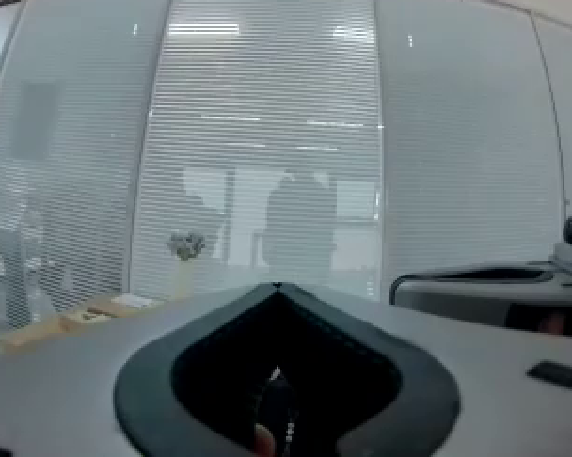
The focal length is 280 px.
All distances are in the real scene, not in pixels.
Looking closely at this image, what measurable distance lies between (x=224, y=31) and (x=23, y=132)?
1.193 metres

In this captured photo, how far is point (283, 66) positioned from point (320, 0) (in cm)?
42.2

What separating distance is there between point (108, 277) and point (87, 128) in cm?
69.6

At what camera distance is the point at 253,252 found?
116.9 centimetres

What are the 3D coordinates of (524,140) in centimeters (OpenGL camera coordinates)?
(118.8, 36.2, -113.1)

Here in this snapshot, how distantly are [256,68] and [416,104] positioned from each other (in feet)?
2.428

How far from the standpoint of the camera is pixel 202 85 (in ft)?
3.630

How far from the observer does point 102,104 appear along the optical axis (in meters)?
1.101

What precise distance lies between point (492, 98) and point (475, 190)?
1.555 feet

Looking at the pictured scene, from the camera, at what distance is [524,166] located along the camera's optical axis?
3.750 ft

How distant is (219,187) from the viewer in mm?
1146

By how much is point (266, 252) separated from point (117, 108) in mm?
945

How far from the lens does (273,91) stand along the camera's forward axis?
111.1 cm

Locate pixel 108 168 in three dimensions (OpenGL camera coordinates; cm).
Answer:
(-80.0, 23.5, -113.0)

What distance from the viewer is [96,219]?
3.766 ft

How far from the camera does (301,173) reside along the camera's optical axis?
114.4 cm

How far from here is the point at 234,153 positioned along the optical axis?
1.134m

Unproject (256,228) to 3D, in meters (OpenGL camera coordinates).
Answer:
(-0.117, -0.002, -1.161)
